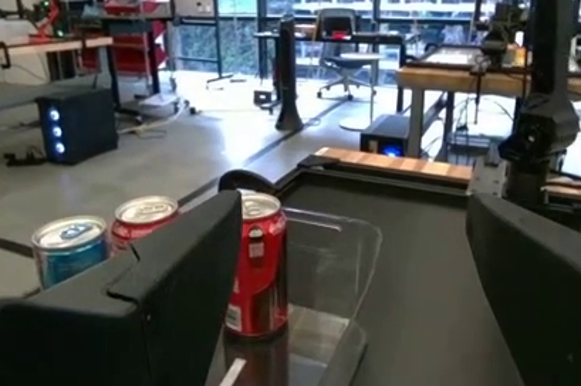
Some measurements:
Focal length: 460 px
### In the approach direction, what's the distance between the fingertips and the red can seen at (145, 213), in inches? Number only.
10.5

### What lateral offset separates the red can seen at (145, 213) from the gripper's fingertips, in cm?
left by 16.4

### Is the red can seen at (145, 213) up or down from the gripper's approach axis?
down

